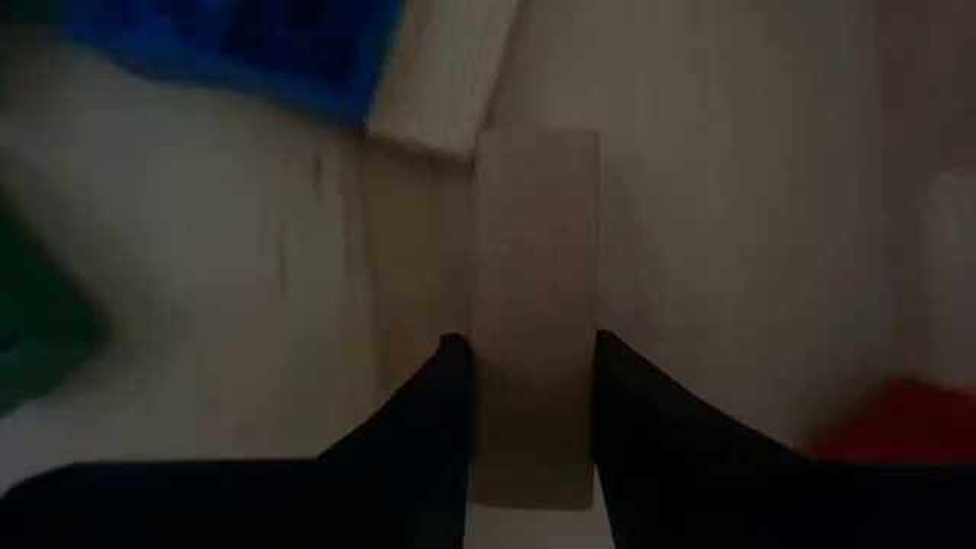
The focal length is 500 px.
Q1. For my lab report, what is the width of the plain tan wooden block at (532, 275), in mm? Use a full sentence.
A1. In reality, the plain tan wooden block at (532, 275) is 24 millimetres wide.

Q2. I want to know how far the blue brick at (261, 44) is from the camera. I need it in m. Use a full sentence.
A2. The range from the camera to the blue brick at (261, 44) is 0.099 metres.

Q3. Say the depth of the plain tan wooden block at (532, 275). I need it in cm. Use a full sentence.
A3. The plain tan wooden block at (532, 275) has a depth from the camera of 9.5 centimetres.

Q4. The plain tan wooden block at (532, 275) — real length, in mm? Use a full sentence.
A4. End to end, the plain tan wooden block at (532, 275) spans about 75 millimetres.

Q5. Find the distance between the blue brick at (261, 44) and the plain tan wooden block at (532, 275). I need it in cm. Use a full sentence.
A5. Between the blue brick at (261, 44) and the plain tan wooden block at (532, 275), the distance is 7.2 centimetres.

